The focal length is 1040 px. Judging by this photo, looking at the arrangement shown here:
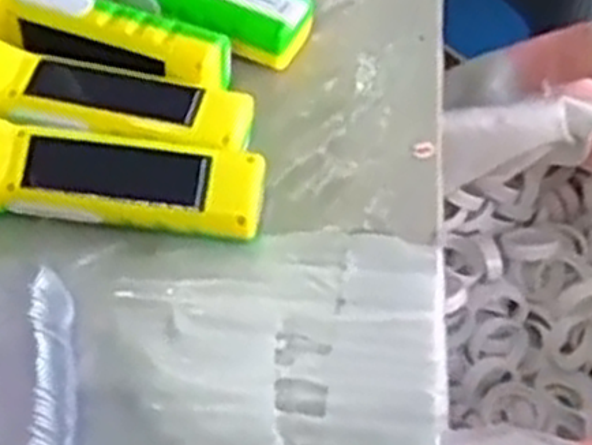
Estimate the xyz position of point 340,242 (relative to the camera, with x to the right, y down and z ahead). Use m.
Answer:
(0.021, 0.010, 0.510)

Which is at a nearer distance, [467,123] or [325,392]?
[325,392]

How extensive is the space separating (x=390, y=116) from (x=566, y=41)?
1.232 feet

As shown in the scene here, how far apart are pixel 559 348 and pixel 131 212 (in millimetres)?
578

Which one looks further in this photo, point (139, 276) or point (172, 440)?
point (139, 276)

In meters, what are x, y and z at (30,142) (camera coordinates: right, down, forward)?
(-0.129, -0.039, 0.500)

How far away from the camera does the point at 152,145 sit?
1.636 feet

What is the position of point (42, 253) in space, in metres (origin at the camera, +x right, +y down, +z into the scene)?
(-0.124, 0.015, 0.502)

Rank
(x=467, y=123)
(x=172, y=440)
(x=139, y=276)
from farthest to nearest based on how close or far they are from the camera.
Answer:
(x=467, y=123) > (x=139, y=276) > (x=172, y=440)

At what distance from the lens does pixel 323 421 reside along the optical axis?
456mm

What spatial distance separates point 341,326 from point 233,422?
2.71 inches

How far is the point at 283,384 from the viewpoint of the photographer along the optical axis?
46.6 centimetres

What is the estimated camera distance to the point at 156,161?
49.8cm

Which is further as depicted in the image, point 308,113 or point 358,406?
point 308,113

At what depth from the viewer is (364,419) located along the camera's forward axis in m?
0.456

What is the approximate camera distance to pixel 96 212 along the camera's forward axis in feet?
1.632

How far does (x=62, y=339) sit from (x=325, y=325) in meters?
0.121

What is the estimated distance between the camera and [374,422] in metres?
0.456

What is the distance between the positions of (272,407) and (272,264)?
3.00 inches

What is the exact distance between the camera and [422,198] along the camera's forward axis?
54.2 cm

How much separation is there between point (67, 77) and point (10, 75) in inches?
1.15

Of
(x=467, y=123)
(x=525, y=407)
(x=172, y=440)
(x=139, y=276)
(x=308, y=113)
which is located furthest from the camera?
(x=525, y=407)

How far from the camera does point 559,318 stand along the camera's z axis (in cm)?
96.6
